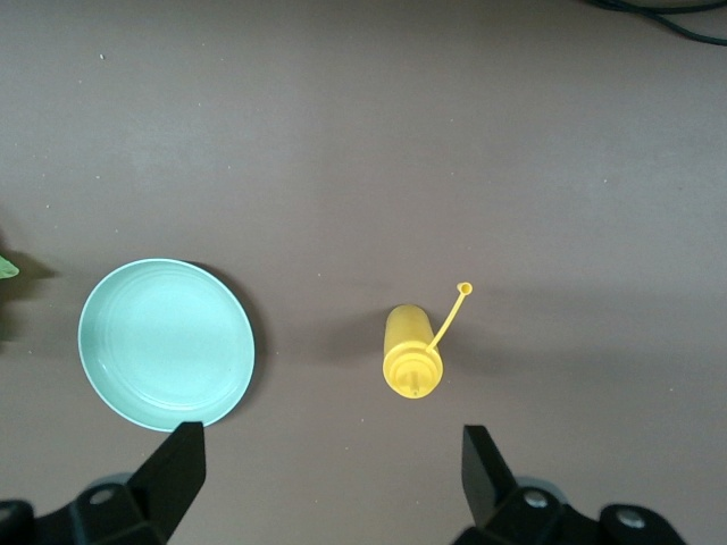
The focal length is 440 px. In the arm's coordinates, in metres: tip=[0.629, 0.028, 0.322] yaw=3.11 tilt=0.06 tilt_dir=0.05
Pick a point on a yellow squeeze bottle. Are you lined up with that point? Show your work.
Yellow squeeze bottle: pixel (412, 362)
Going straight down, the gripper lands at: (370, 293)
Gap right in the picture ~ 0.038 m
Gap up in the picture ~ -0.031 m
Picture right, in the arm's axes = (cos(yaw), sin(yaw)) = (cos(3.11), sin(3.11)) = (-1.000, 0.032)
Picture up, in the arm's axes = (-sin(yaw), cos(yaw)) = (-0.032, -1.000)
Move = gap right * picture right + gap up * picture up = 0.038 * (-1.000, 0.032) + (-0.031) * (-0.032, -1.000) = (-0.037, 0.032) m
New position = tip + move = (0.629, 0.028) + (-0.037, 0.032) = (0.592, 0.060) m
Length of the move = sqrt((-0.037)**2 + 0.032**2) = 0.049 m
Lined up (within 0.02 m)? 0.049 >= 0.02, so no
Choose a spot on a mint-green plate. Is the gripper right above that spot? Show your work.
Mint-green plate: pixel (167, 345)
Going straight down, the gripper lands at: (370, 293)
Gap right in the picture ~ -0.233 m
Gap up in the picture ~ -0.060 m
Picture right, in the arm's axes = (cos(yaw), sin(yaw)) = (cos(3.11), sin(3.11)) = (-1.000, 0.032)
Picture up, in the arm's axes = (-sin(yaw), cos(yaw)) = (-0.032, -1.000)
Move = gap right * picture right + gap up * picture up = -0.233 * (-1.000, 0.032) + (-0.060) * (-0.032, -1.000) = (0.235, 0.053) m
New position = tip + move = (0.629, 0.028) + (0.235, 0.053) = (0.864, 0.081) m
Length of the move = sqrt(0.235**2 + 0.053**2) = 0.241 m
Lined up (within 0.02 m)? 0.241 >= 0.02, so no
